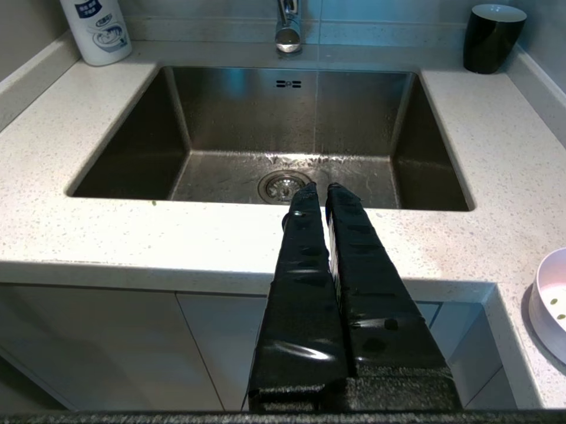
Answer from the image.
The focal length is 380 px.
the desk at column 509, row 159 compared to the steel sink at column 426, row 153, nearer	desk
point column 385, row 275 compared to point column 80, row 234, nearer	point column 385, row 275
point column 28, row 294 compared to point column 43, row 83, nearer	point column 28, row 294
point column 494, row 234 compared to point column 129, row 365, nearer	point column 494, row 234
point column 221, row 192 distance to camera (m)	0.77
